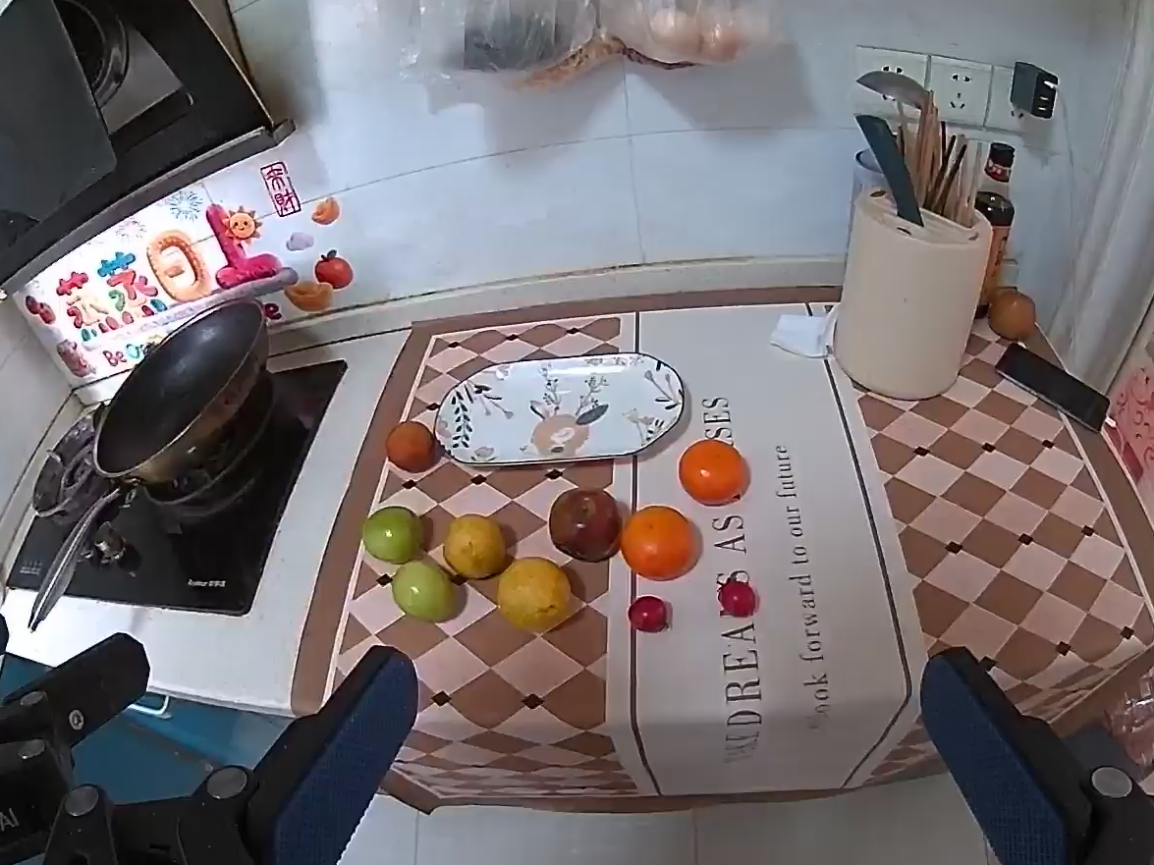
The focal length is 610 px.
nearer to lens (the small red tomato located at 648,615 / the oval patterned plate located at 582,406) ... the small red tomato
approx. length of the oval patterned plate located at 582,406 ... 28.1 centimetres
the phone located at 1029,371 distance from lens ... 65.8 centimetres
the small round fruit located at 391,535 z distance from camera ... 53.5 centimetres
